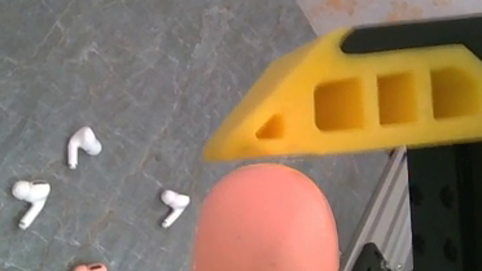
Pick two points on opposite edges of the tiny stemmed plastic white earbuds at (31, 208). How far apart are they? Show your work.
Actual span ~ 2.8 cm
Endpoints: (31, 182), (31, 224)
Span in pixels = 224 - 182 = 42 px
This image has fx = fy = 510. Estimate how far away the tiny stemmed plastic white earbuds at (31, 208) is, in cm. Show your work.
Depth = focal length * actual span / span in pixels = 510 * 2.8 / 42 = 34.0 cm
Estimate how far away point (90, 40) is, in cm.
41.8
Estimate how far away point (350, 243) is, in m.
0.605
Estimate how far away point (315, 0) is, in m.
0.743
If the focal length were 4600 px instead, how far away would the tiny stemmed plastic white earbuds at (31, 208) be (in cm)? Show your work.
Depth = focal length * actual span / span in pixels = 4600 * 2.8 / 42 = 306.7 cm
